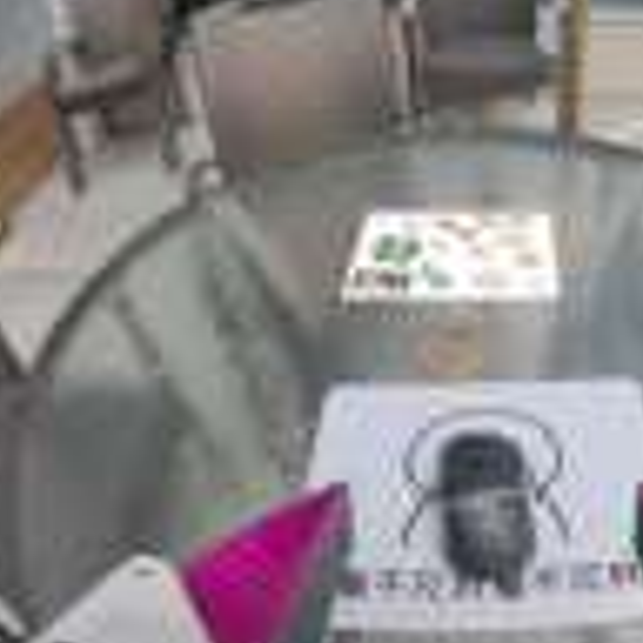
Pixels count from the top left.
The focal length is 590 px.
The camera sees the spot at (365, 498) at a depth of 1.4ft.
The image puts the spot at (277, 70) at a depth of 4.5ft.
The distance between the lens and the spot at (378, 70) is 4.6ft.
